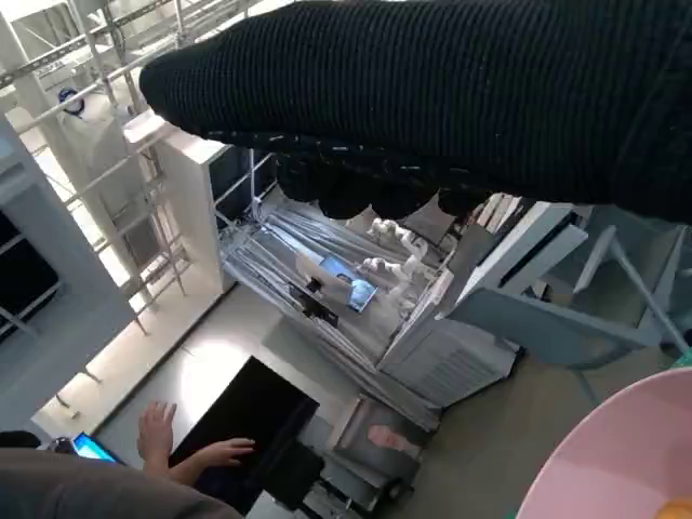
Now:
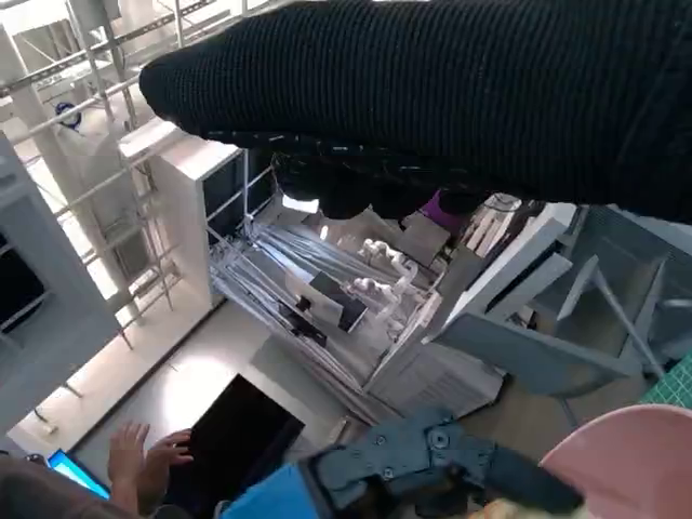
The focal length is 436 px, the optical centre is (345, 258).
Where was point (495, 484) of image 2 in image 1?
moved
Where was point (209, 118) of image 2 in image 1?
on the gripper
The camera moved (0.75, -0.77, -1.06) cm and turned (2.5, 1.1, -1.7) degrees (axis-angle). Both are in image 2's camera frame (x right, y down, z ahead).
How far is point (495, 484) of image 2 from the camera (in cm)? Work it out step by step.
Match in image 1: it moved, so can't triangulate
Depth ≈ 17.6 cm
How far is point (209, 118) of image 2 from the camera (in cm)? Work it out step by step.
Match in image 1: it moves with the camera, so can't triangulate
Depth ≈ 8.3 cm
